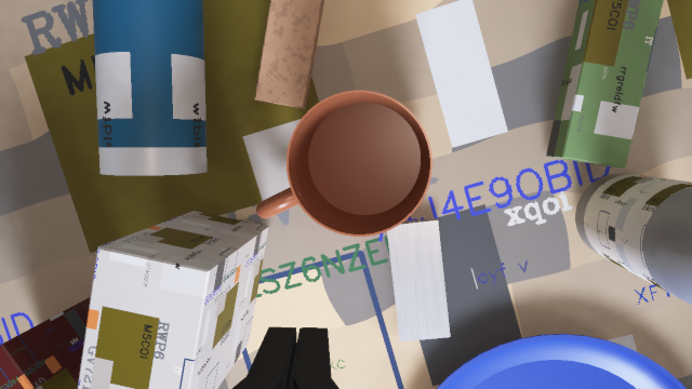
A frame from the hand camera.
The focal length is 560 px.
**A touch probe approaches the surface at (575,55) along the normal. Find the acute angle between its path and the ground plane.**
0 degrees

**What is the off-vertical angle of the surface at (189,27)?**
23 degrees

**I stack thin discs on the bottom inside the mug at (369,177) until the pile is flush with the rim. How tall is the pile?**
7 cm

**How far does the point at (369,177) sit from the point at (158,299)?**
15 cm

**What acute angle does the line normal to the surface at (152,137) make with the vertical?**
22 degrees

